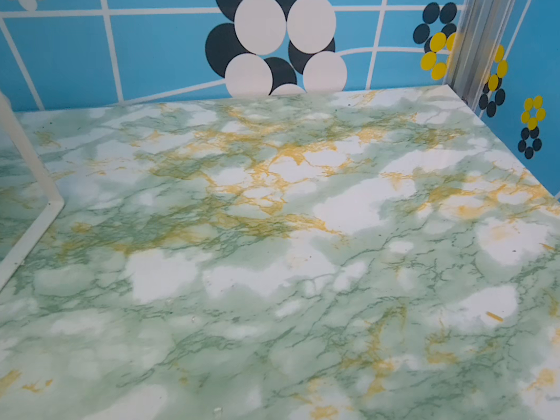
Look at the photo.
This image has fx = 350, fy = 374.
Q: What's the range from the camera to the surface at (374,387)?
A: About 0.174 m.
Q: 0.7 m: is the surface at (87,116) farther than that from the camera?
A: No.
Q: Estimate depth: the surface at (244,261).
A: About 0.238 m.
